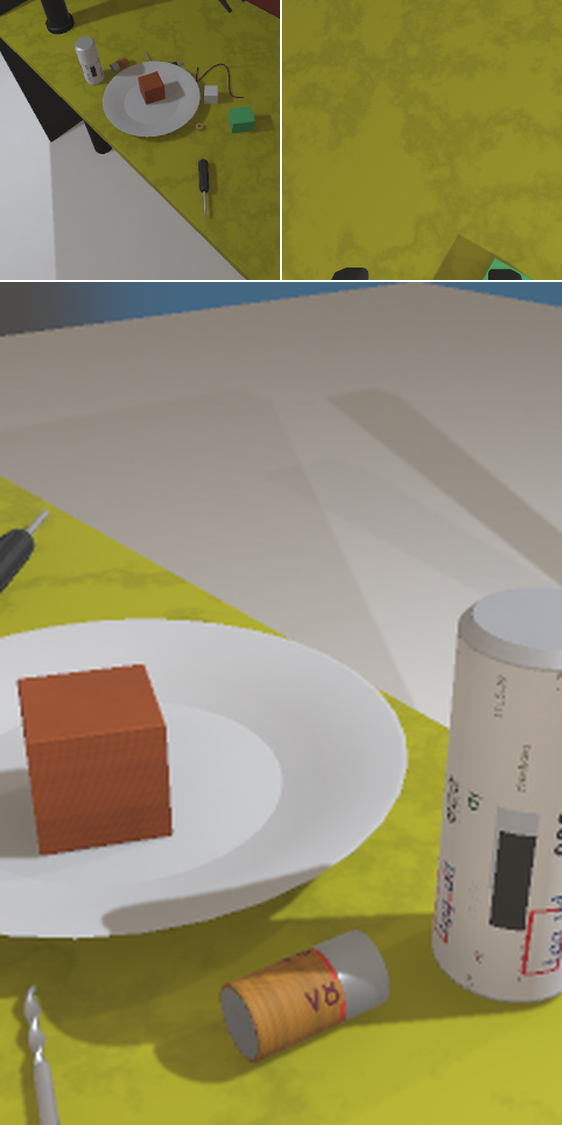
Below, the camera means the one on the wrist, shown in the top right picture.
Q: Give an estimate of the distance between the surface at (350, 27) and the surface at (309, 138). Report lengths in m.
A: approx 0.156 metres
Q: Need depth of the surface at (410, 143) from the camera. Report lengths in m.
A: I'd estimate 0.513 metres.
Q: Could you estimate how far the surface at (350, 27) is from the camera in m?
A: Roughly 0.610 metres.
Q: Does the surface at (345, 8) lie farther from the camera than the surface at (415, 144)?
A: Yes.
Q: Estimate how far from the lens the surface at (356, 7) is. Report lengths in m.
A: Estimated at 0.621 metres.
Q: Estimate the distance that separates the surface at (410, 143) and the surface at (340, 84). Report lengths in m.
A: Looks like 0.126 metres.
Q: What is the depth value of the surface at (340, 84) in m?
A: 0.575 metres from the camera.
